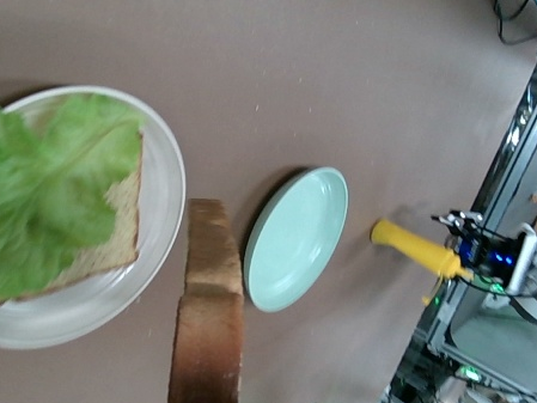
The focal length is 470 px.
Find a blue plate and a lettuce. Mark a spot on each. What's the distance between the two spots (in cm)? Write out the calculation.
Blue plate: at (299, 224), depth ≈ 62.3 cm
Lettuce: at (26, 205), depth ≈ 29.5 cm
Offset across the image ≈ 22.0 cm
Depth offset = 62.3 − 29.5 = 32.8 cm
Straight-line distance = √(offset across the image² + depth offset²) = √(22.0² + 32.8²) = 39.5 cm
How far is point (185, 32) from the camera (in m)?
0.369
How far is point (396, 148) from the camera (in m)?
0.775
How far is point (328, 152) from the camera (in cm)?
61.4
